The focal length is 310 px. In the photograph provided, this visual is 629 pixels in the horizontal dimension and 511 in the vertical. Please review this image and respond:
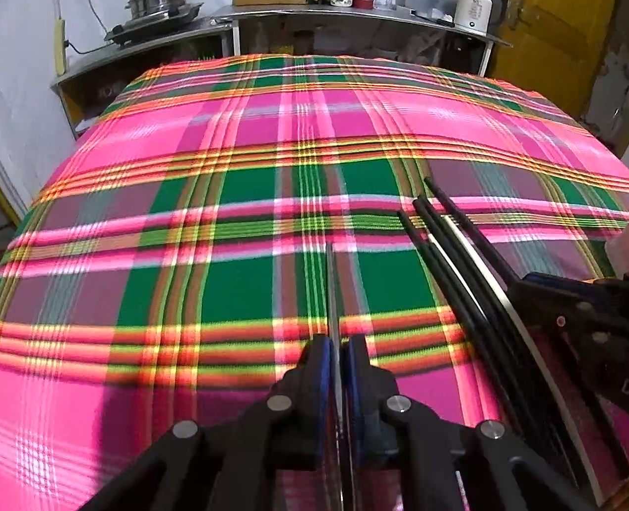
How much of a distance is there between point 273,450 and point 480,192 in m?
0.201

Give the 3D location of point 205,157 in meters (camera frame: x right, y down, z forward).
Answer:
(-0.082, -0.073, 0.209)

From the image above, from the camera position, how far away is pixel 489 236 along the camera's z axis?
0.544 ft

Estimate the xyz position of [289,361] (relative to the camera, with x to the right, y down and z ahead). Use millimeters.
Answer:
(-11, 44, 121)

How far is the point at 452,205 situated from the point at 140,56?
4.108ft

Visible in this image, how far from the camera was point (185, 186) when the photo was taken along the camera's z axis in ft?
0.618

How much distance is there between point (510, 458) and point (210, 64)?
1.695ft

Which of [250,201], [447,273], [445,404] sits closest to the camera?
[445,404]

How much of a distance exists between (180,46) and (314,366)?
1195 mm

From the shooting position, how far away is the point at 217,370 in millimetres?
117

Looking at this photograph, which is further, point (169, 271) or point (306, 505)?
point (169, 271)

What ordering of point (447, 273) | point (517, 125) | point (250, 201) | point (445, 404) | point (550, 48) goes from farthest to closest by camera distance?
1. point (550, 48)
2. point (517, 125)
3. point (250, 201)
4. point (447, 273)
5. point (445, 404)

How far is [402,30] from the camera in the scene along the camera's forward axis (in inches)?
43.36

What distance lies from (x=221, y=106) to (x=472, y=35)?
1.145 meters

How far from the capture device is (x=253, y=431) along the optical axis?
0.067m

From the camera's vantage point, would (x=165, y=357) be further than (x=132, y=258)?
No

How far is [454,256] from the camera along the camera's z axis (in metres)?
0.154

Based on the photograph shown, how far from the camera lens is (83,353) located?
11.5 centimetres

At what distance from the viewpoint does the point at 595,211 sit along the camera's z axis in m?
0.195

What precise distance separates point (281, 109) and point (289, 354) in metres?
0.220

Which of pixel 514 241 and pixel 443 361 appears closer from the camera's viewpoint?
pixel 443 361

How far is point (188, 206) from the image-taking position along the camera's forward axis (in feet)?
0.578

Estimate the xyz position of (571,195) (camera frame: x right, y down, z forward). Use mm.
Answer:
(235, -59, 204)
